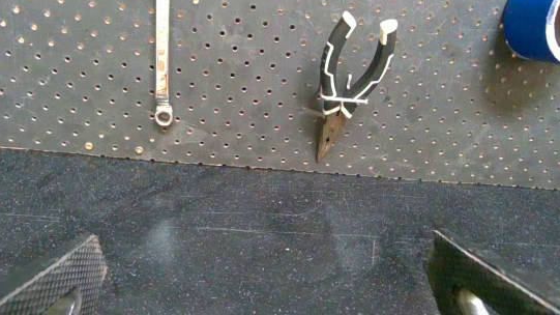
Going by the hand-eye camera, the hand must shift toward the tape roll up.
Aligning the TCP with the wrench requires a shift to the left.
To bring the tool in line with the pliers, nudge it right.
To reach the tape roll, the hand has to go right.
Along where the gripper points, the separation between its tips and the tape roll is 243 mm.
